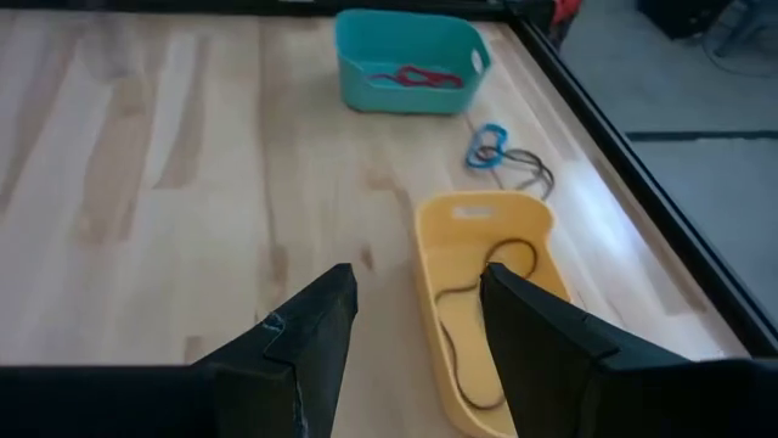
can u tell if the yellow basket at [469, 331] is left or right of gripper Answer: right
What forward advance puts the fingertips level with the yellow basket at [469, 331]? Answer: 135 mm
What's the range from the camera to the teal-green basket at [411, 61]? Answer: 461 mm
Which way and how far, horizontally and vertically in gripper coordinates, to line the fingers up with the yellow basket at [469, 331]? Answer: right 47 mm, down 117 mm
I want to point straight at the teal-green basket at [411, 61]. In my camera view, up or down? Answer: up
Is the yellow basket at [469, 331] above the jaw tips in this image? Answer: no
